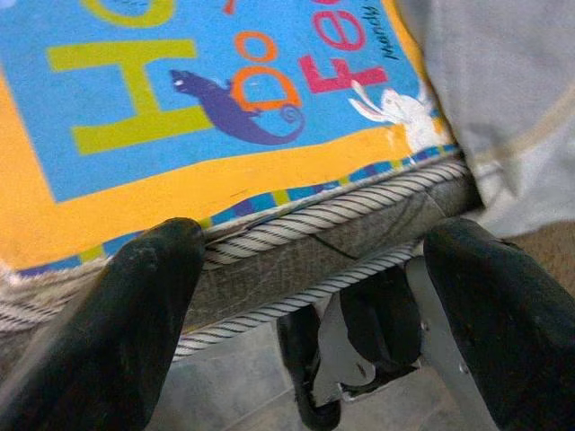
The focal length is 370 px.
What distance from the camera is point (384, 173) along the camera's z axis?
0.473ft

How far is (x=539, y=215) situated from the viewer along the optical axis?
0.490 feet

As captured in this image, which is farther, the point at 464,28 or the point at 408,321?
the point at 408,321

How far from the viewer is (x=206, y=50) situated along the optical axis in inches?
4.78

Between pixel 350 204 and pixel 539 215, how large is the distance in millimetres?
83

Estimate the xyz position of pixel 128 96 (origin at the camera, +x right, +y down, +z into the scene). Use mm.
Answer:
(-47, -35, 109)

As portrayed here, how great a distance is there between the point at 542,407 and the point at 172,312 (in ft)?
0.229

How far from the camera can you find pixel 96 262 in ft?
0.318

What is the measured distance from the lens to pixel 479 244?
0.078 m

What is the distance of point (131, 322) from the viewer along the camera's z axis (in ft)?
0.199

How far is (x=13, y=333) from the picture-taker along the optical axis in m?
0.093

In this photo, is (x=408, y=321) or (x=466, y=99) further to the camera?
(x=408, y=321)

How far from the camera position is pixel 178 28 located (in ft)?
0.391

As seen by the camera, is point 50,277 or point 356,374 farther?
point 356,374

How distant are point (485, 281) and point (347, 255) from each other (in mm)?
83

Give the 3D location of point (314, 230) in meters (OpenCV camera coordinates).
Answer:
(0.009, 0.005, 0.124)

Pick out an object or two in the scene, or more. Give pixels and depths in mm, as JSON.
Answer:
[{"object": "book", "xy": [181, 108], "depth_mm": 114}]

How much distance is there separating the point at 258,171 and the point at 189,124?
26mm
